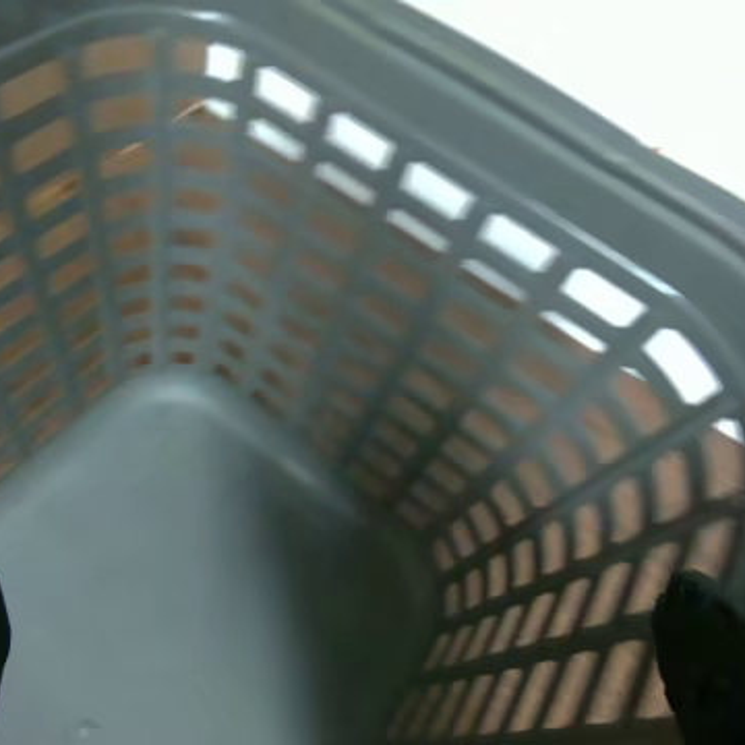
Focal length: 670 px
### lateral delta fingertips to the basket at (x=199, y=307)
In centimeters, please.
For the basket at (x=199, y=307): 6.9 cm to the left.

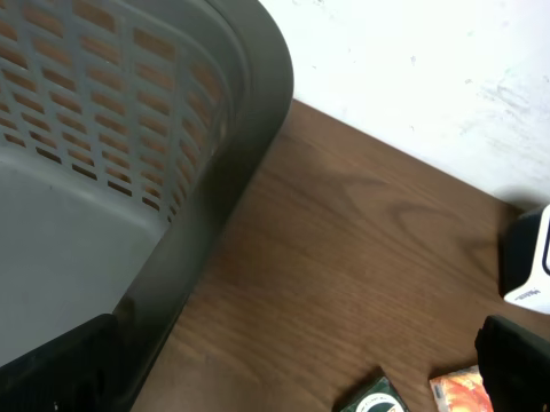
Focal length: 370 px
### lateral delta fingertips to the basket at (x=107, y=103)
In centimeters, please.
For the basket at (x=107, y=103): 12.5 cm to the left.

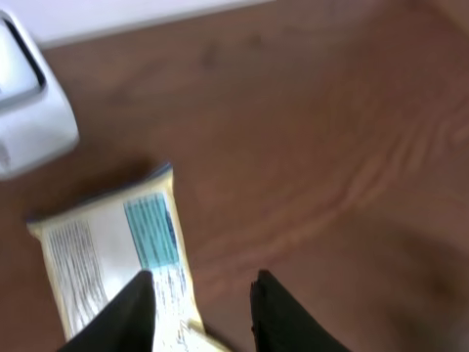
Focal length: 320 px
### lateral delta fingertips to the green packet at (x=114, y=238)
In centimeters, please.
For the green packet at (x=114, y=238): 6.6 cm to the left.

